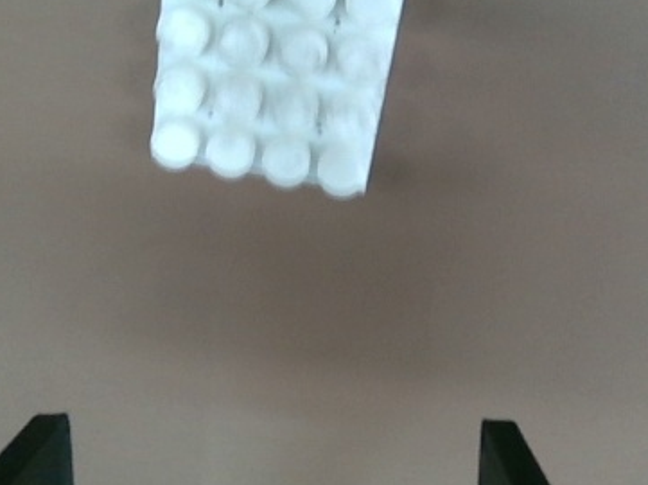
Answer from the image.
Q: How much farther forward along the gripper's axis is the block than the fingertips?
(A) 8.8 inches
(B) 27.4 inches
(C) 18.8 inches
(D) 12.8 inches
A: A
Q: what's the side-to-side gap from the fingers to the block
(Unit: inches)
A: Left: 0.6 inches.
